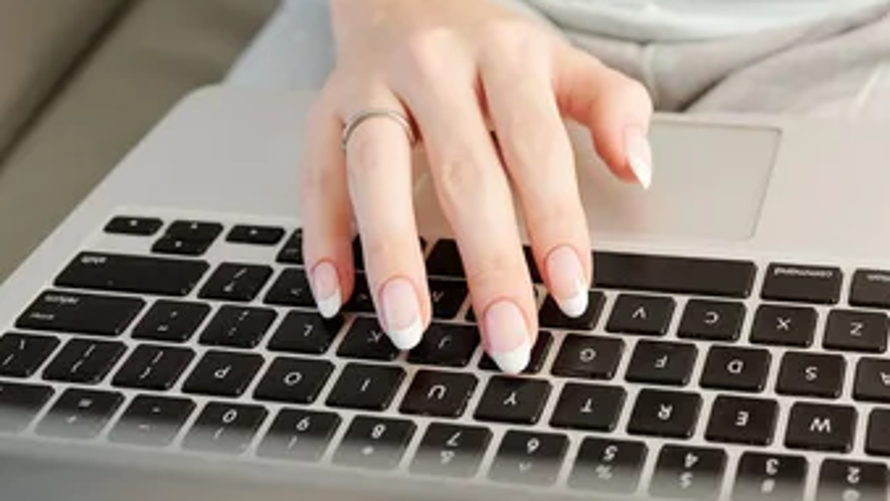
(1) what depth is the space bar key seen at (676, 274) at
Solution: ~66.8 centimetres
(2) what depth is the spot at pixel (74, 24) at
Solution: ~92.9 centimetres
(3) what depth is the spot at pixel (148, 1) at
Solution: ~95.7 centimetres
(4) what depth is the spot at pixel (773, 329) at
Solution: ~65.3 centimetres
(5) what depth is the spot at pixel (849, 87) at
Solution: ~75.3 centimetres
